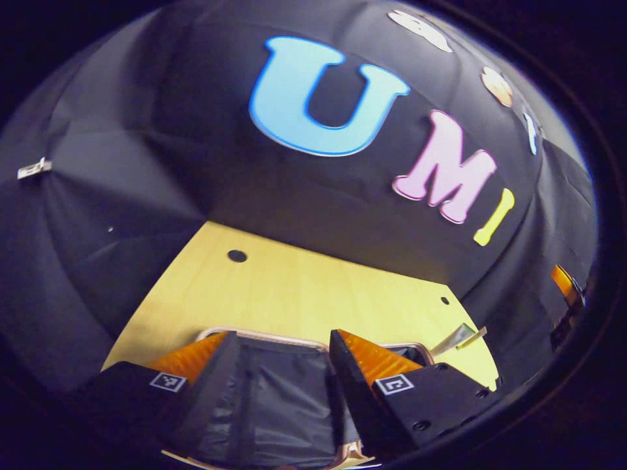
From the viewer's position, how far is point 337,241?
0.659 m

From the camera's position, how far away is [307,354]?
0.965 ft

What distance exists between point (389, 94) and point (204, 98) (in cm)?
42.3

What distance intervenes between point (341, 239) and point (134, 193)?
0.650m

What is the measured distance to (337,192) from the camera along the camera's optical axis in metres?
0.537

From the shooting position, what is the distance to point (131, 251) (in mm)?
451

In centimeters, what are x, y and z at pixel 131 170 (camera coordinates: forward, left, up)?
(38.3, 48.7, 20.9)

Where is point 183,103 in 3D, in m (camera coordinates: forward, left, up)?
(0.331, 0.292, 0.365)

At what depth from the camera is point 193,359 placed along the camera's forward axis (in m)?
0.082

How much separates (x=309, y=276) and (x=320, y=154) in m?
0.375

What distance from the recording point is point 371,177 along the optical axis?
50.6cm

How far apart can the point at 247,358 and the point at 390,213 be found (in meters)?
0.542

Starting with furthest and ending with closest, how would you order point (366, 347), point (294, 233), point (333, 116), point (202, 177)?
point (294, 233)
point (202, 177)
point (333, 116)
point (366, 347)

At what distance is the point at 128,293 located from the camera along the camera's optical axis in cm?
37.9

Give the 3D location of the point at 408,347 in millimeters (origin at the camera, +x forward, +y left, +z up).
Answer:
(367, -221, -277)

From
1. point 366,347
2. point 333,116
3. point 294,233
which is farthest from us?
point 294,233

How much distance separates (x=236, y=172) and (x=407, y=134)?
17.64 inches

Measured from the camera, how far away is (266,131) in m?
0.404

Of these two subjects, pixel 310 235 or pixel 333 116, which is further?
pixel 310 235

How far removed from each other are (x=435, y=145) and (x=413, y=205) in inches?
8.29

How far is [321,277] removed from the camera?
605mm

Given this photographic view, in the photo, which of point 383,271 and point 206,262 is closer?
point 206,262

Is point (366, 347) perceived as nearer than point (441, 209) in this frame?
Yes
